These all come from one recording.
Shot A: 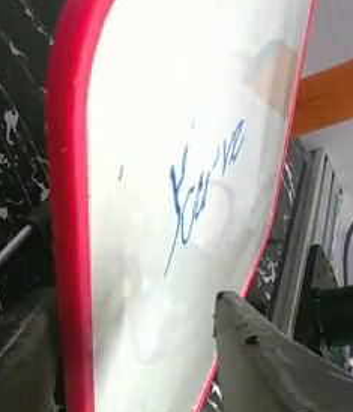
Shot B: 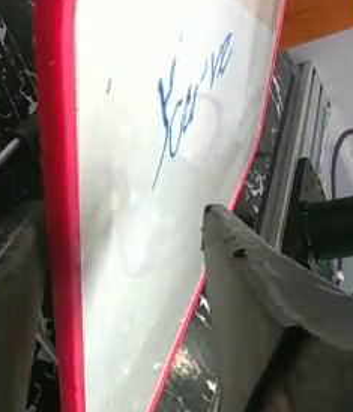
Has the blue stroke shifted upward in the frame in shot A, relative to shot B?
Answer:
no
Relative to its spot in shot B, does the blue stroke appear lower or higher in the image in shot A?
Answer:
lower
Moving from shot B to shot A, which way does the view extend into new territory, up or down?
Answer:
up
